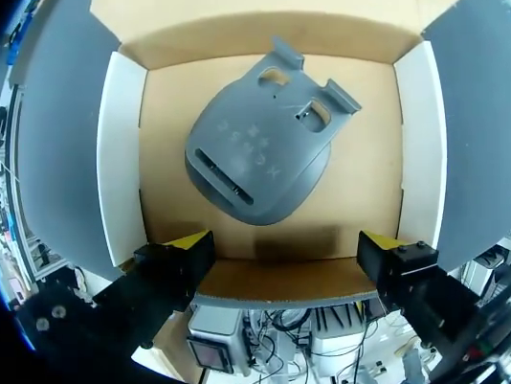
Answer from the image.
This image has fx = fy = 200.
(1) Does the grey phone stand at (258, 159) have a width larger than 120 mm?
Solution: No.
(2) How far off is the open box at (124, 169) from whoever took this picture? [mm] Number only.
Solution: 107
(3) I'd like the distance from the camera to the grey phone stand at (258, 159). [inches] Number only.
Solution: 4.1
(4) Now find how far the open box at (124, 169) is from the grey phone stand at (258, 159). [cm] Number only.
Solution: 9.8
